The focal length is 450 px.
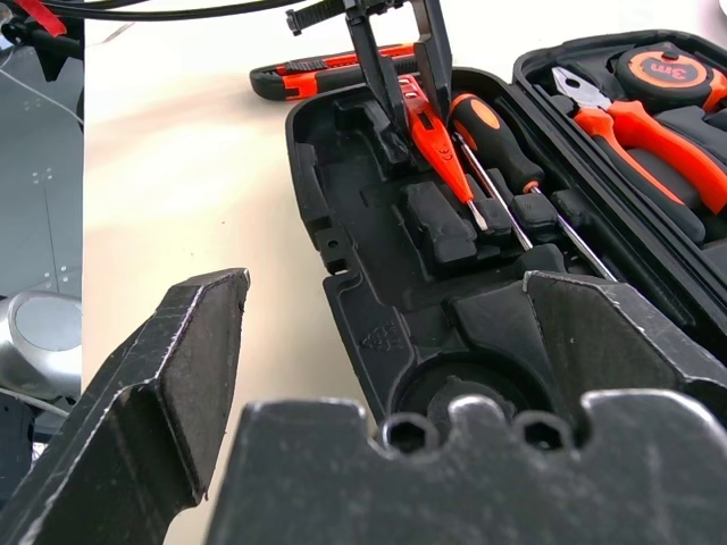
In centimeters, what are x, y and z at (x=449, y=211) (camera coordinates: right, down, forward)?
(4.4, -2.9, 22.0)

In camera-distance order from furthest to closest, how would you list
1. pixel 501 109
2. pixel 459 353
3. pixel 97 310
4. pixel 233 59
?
pixel 233 59 > pixel 501 109 > pixel 97 310 > pixel 459 353

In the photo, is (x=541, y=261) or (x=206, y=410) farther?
(x=541, y=261)

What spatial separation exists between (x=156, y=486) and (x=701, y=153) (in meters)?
0.279

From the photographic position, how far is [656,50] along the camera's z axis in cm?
29.8

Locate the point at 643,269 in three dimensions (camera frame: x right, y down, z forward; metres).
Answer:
(0.125, 0.000, 0.196)

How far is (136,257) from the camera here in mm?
241

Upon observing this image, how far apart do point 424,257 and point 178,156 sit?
181mm

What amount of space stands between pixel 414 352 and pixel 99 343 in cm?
14.8

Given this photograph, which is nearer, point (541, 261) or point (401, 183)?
point (541, 261)

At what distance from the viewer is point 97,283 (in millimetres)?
230

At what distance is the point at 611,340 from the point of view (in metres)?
0.072

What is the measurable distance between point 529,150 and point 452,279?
3.84 inches

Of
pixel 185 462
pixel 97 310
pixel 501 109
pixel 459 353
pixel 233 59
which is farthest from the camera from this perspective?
pixel 233 59

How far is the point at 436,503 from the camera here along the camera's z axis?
0.043 meters

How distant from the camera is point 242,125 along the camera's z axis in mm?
310

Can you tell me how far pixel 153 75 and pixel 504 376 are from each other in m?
0.348

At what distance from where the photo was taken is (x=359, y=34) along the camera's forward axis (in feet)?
0.791

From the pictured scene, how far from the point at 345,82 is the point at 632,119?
0.191 meters

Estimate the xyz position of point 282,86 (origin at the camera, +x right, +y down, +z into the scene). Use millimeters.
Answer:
(-56, -132, 322)

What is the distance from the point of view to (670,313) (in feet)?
0.600

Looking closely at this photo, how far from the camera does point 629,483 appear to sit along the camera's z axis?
45 mm

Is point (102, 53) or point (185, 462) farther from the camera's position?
point (102, 53)
